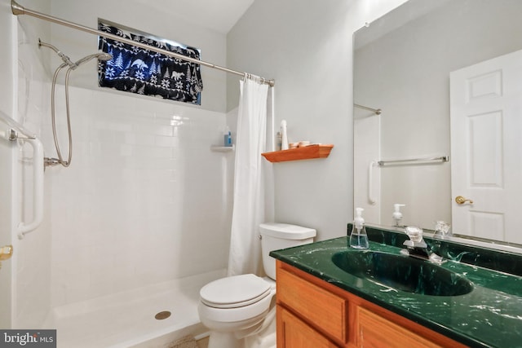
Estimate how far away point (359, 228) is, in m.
1.095
